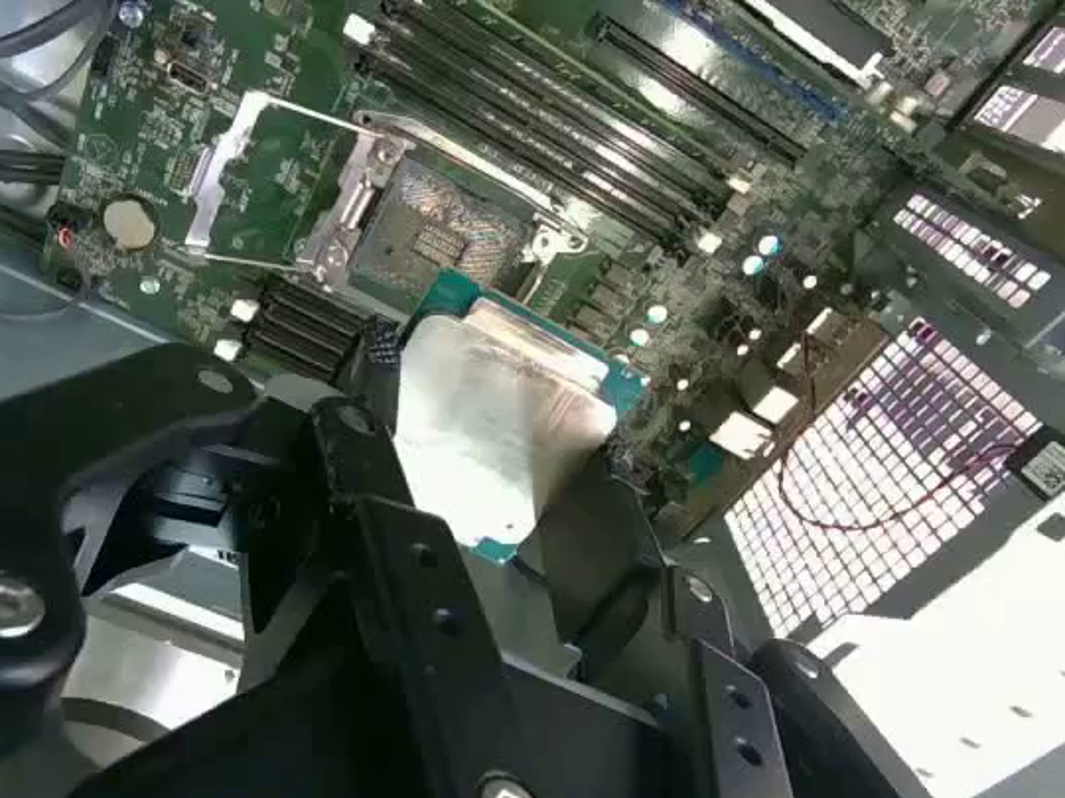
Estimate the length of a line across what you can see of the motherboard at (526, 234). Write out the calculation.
Physical size ~ 31.3 cm
Edges: (52, 234), (854, 234)
Size in the image = 854 - 52 = 802 px
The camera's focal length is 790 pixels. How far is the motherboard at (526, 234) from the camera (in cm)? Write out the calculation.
Depth = focal length * physical size / size in the image = 790 * 31.3 / 802 = 30.8 cm
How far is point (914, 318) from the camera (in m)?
0.291
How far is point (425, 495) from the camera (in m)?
0.156
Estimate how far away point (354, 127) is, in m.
0.285
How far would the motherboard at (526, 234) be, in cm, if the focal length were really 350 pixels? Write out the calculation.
Depth = focal length * physical size / size in the image = 350 * 31.3 / 802 = 13.7 cm
